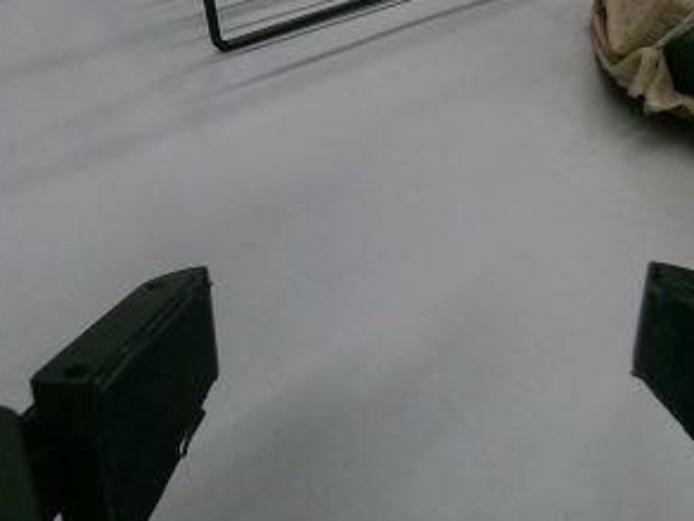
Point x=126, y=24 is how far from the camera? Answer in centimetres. 23.5 centimetres
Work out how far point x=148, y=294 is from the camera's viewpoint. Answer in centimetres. 8.4 centimetres
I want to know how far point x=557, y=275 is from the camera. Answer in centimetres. 16.3 centimetres
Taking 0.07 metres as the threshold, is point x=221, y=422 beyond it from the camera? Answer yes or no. yes
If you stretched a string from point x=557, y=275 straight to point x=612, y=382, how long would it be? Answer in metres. 0.037 metres
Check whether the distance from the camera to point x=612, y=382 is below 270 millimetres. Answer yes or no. yes
